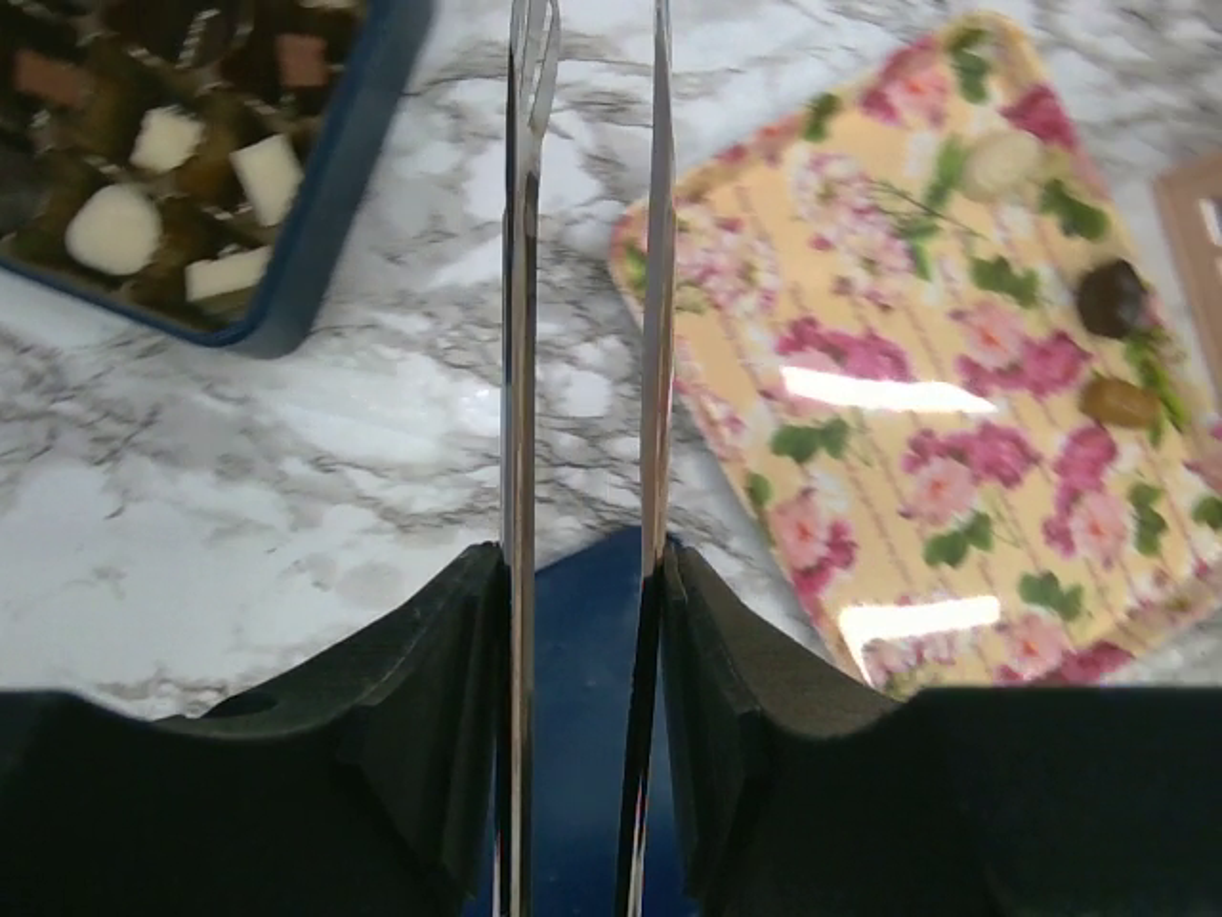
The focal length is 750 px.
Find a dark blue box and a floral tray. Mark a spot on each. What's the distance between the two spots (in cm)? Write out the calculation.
Dark blue box: pixel (316, 249), depth ≈ 29.0 cm
Floral tray: pixel (898, 459), depth ≈ 34.4 cm
Offset across the image ≈ 26.0 cm
Depth offset = 34.4 − 29.0 = 5.4 cm
Straight-line distance = √(offset across the image² + depth offset²) = √(26.0² + 5.4²) = 26.6 cm
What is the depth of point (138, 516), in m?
0.320
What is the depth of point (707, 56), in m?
0.332
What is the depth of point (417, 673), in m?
0.083
